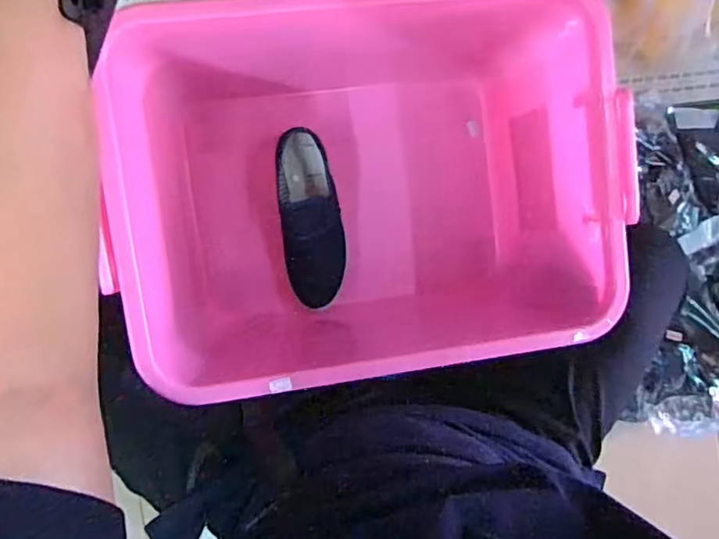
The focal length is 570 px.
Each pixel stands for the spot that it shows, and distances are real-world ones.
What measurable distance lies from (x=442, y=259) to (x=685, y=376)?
0.44 metres

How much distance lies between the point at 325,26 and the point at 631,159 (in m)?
0.41

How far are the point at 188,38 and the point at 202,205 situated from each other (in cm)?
26.7

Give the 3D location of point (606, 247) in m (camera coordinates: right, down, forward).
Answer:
(0.280, -0.025, 0.646)

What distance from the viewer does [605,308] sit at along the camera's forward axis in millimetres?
649

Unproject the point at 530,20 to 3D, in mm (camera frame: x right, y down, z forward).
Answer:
(208, -303, 693)

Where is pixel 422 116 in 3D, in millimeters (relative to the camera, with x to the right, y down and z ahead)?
(99, -241, 892)

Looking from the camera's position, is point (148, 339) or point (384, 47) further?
point (384, 47)

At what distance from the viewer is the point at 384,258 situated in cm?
89.7

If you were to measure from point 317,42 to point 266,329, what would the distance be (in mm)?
414

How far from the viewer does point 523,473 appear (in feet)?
1.31

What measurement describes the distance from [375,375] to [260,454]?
0.470 feet

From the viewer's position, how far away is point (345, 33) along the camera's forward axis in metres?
0.77

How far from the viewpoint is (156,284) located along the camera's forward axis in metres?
0.62

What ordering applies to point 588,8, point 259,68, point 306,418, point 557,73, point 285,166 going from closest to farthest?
1. point 306,418
2. point 588,8
3. point 557,73
4. point 259,68
5. point 285,166

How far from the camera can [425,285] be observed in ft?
2.99

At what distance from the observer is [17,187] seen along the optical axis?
23.0 centimetres

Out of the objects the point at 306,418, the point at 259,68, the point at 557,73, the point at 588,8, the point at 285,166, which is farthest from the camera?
the point at 285,166

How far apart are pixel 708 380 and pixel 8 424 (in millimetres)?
1018

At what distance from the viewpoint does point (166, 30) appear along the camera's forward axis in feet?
2.02

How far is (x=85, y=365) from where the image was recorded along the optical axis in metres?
0.25

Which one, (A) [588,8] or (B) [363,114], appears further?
(B) [363,114]
